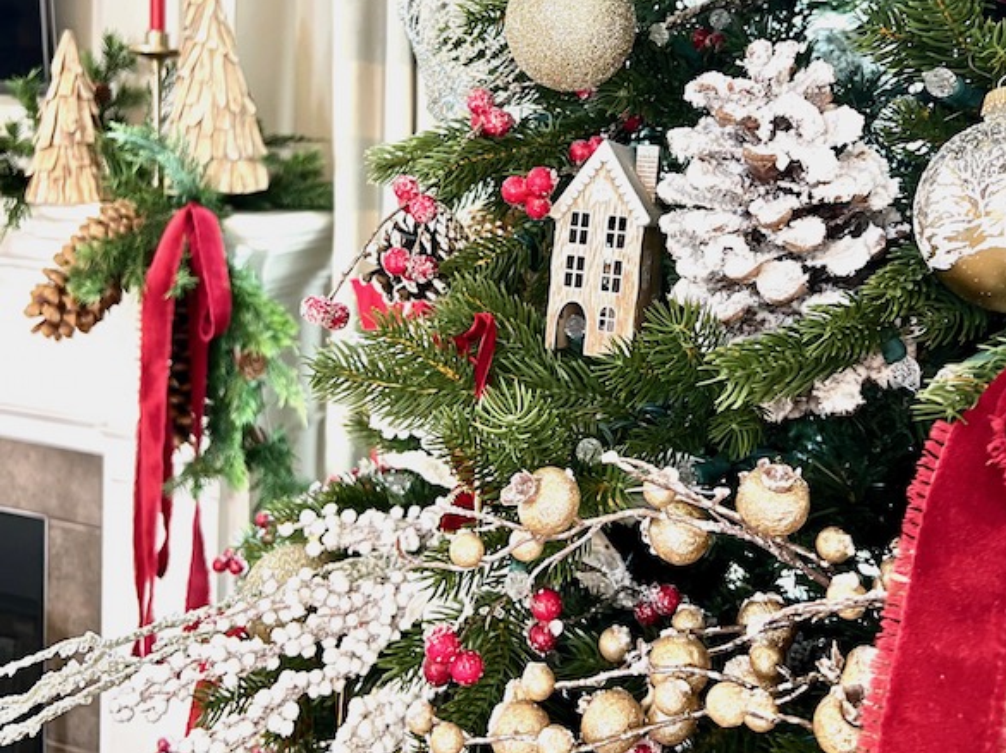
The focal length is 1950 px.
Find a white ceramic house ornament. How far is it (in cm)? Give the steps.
Position in the image: (606, 248)
Opposite edges: (585, 353), (625, 145)
Size in pixels = √((625 − 585)² + (353 − 145)²) = 212 px
Real size ≈ 11.0 cm
Distance from the camera = focal length × real size ÷ size in pixels = 1950 × 11.0 ÷ 212 = 101.2 cm
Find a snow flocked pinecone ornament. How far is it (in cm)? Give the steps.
Position in the image: (779, 205)
Opposite edges: (752, 43), (814, 411)
Size in pixels = √((814 − 752)² + (411 − 43)²) = 373 px
Real size ≈ 17.8 cm
Distance from the camera = focal length × real size ÷ size in pixels = 1950 × 17.8 ÷ 373 = 93.1 cm
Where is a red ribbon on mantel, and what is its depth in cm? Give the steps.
Position in the image: (157, 406)
Opposite edges: (147, 650), (191, 203)
Size in pixels = √((191 − 147)² + (650 − 203)²) = 449 px
Real size ≈ 40.1 cm
Distance from the camera = focal length × real size ÷ size in pixels = 1950 × 40.1 ÷ 449 = 174.2 cm
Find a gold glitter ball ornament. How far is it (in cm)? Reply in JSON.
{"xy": [570, 23], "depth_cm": 99.8}
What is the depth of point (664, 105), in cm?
108.3
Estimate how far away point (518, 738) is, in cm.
90.3
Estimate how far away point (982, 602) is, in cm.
76.3
